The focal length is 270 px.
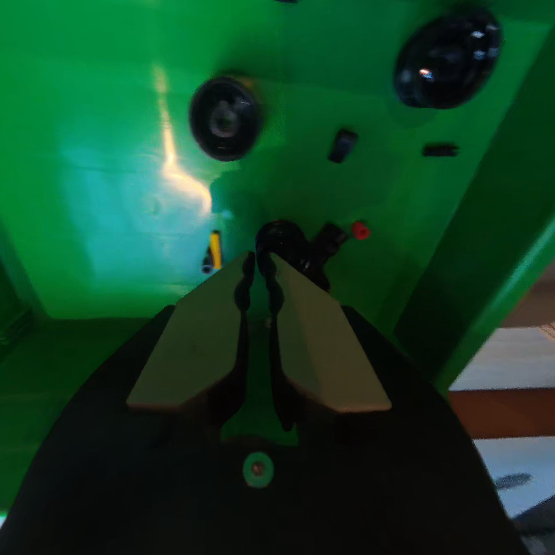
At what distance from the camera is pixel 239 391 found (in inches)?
2.89

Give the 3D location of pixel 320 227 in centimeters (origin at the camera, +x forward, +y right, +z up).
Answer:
(16.5, 2.5, 3.0)

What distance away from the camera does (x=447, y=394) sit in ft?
0.618

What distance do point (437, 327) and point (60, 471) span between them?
0.636ft

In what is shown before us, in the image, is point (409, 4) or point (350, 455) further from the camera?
point (409, 4)

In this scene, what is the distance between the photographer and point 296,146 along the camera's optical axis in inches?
5.45

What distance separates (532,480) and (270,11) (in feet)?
1.172

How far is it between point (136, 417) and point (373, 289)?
0.171m

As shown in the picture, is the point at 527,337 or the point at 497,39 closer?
the point at 497,39

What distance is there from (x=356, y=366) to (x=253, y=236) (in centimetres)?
10.6

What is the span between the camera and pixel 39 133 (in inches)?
4.69

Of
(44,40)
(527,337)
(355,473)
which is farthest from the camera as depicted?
(527,337)

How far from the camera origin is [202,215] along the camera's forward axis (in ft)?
0.496

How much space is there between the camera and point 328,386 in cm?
6.9

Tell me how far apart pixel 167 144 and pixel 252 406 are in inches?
5.85

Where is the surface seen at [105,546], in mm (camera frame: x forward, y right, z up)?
(39, -26, -41)

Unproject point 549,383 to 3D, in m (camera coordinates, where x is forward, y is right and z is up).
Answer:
(0.219, 0.205, -0.080)

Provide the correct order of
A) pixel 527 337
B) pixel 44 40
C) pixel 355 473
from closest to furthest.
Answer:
pixel 355 473 → pixel 44 40 → pixel 527 337

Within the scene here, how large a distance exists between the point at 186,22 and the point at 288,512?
158 millimetres

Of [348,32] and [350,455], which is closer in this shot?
[350,455]

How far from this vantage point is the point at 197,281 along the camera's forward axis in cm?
17.5

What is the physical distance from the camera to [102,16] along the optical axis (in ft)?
0.335

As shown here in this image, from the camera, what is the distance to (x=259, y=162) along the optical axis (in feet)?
0.460
